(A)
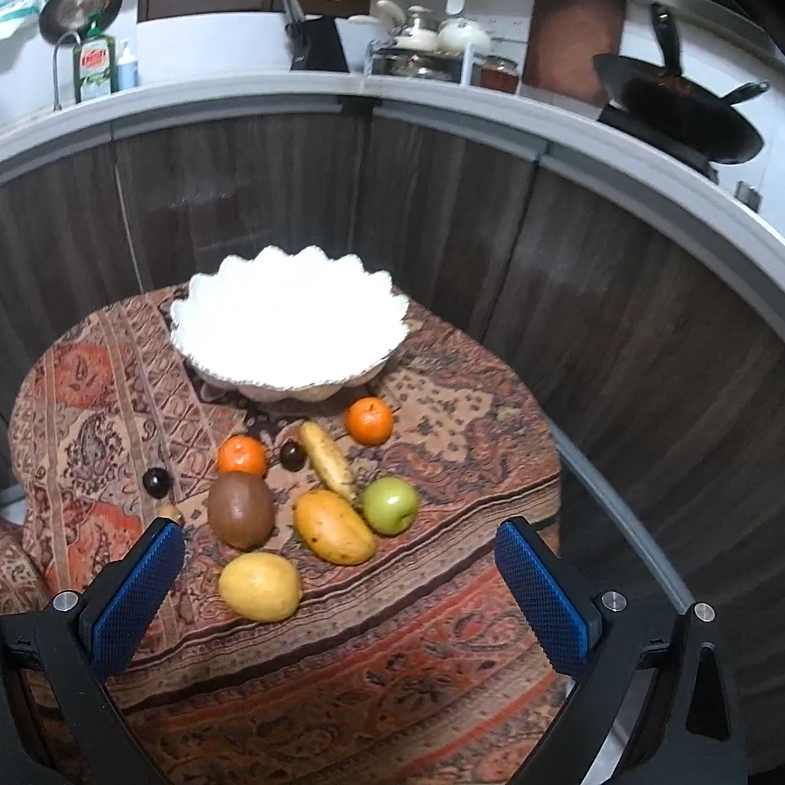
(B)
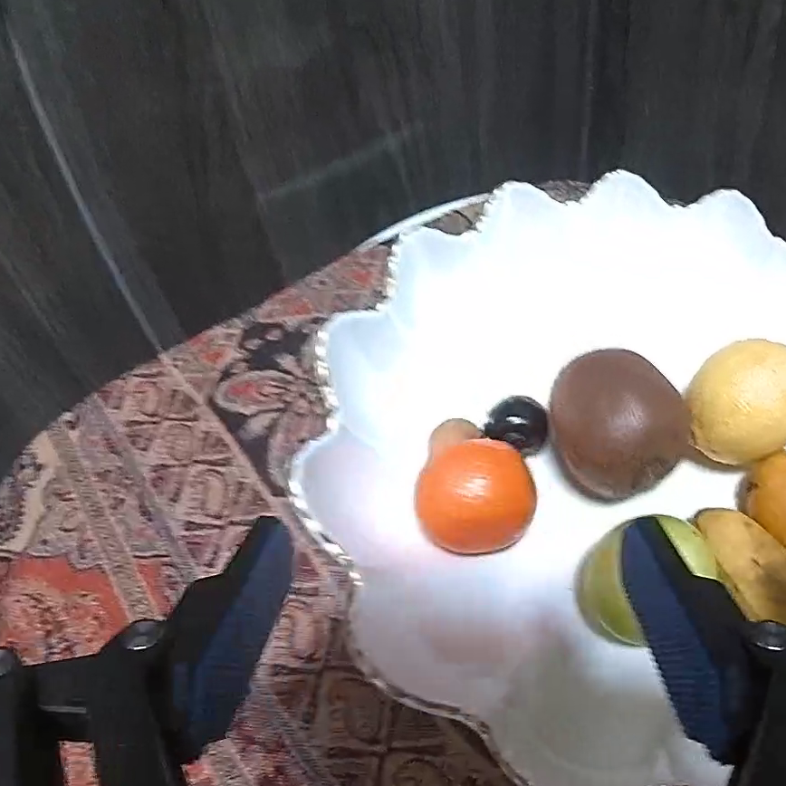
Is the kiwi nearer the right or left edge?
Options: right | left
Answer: right
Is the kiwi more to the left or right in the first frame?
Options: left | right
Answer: left
